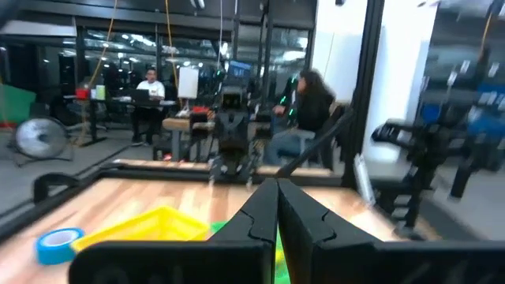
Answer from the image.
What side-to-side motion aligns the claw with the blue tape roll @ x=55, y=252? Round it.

Left: 30 cm.

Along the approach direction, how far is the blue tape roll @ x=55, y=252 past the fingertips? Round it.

19 cm.

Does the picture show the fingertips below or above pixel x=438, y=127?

Below.

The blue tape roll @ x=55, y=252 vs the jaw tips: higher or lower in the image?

Lower.

